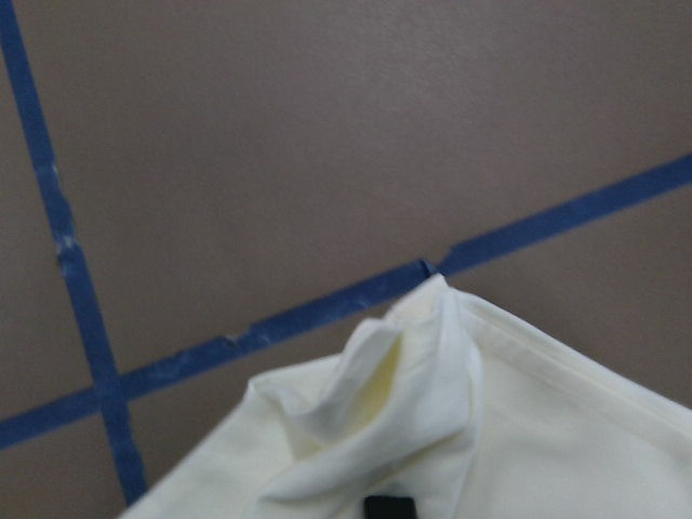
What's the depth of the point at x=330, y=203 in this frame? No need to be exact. The camera is 19 centimetres from the point at x=330, y=203.
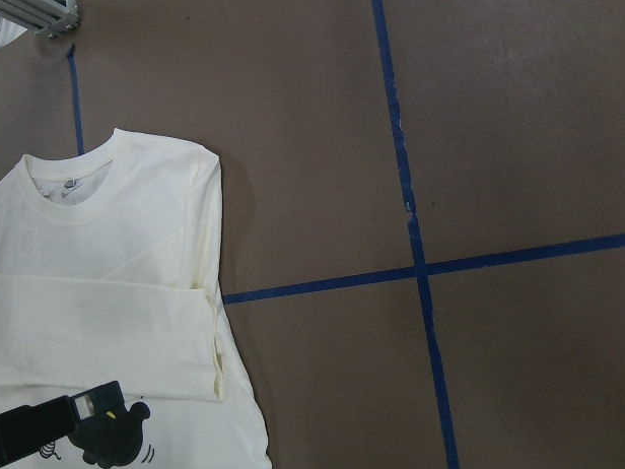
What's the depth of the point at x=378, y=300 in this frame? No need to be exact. The camera is 43 centimetres from the point at x=378, y=300.
